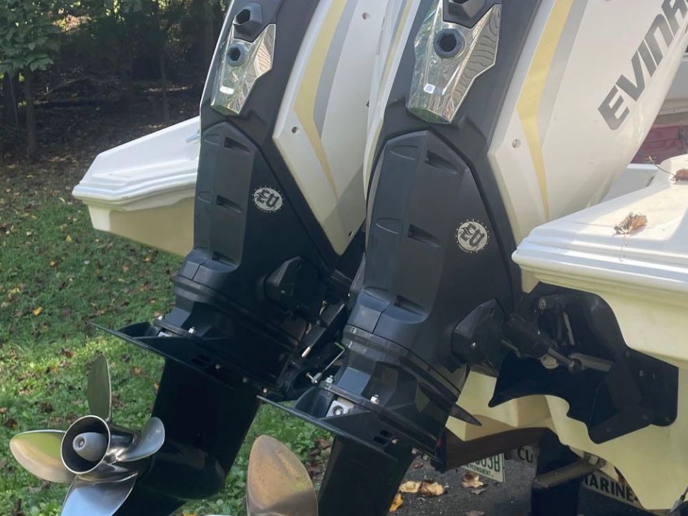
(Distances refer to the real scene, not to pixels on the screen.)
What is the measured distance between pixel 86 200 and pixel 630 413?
1761 millimetres

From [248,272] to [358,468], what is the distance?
25.8 inches

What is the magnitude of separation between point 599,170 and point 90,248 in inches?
256

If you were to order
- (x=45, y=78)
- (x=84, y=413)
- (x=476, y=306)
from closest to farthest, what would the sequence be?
(x=476, y=306), (x=84, y=413), (x=45, y=78)

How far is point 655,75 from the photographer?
256cm

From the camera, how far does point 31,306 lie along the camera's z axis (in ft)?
24.0

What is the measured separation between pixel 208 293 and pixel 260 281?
13cm

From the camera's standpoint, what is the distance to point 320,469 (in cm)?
452

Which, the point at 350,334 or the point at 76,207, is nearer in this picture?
the point at 350,334

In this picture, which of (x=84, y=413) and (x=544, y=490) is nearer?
(x=544, y=490)

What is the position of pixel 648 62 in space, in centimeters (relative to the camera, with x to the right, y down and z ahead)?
(69, -44, 253)

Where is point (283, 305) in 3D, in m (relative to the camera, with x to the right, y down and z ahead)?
(-0.15, 0.12, 2.88)

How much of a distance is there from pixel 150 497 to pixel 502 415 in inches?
35.1

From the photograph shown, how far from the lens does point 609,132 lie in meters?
2.48

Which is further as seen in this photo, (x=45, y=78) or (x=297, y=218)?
(x=45, y=78)

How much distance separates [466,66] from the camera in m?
2.32

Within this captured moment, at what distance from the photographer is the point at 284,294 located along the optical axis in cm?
285

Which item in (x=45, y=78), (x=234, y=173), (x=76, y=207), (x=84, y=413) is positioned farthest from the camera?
(x=45, y=78)

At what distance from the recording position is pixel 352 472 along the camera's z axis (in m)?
2.40

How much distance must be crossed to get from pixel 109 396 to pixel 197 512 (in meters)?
1.47

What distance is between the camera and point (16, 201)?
1034cm

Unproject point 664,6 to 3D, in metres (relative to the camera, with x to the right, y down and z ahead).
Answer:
(0.73, -0.57, 2.53)

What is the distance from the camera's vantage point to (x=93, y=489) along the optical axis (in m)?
2.85
